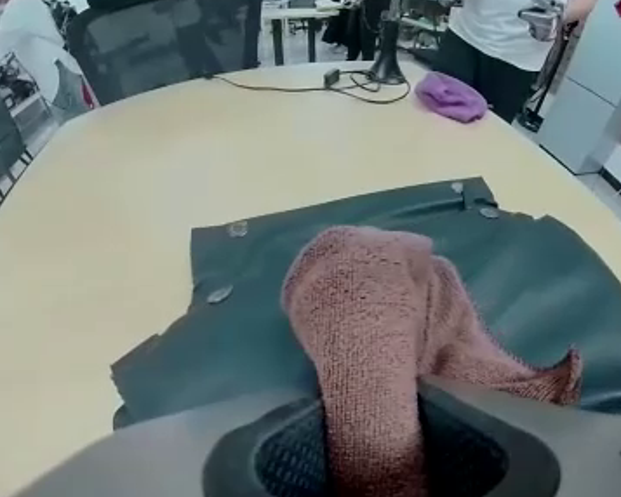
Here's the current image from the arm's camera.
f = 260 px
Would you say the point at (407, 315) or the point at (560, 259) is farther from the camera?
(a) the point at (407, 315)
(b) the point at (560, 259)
b
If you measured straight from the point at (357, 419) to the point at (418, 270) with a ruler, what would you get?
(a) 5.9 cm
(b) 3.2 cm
a
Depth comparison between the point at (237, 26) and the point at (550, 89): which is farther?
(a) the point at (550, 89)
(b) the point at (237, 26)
a
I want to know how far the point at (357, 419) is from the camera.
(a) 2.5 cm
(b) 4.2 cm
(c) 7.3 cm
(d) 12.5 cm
c
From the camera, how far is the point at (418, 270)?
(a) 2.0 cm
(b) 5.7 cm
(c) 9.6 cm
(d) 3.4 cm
c
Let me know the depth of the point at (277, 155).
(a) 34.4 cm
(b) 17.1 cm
a
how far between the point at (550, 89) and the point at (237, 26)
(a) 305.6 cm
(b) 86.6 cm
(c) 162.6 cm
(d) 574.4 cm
a
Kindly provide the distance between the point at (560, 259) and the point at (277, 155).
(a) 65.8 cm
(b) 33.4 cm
b
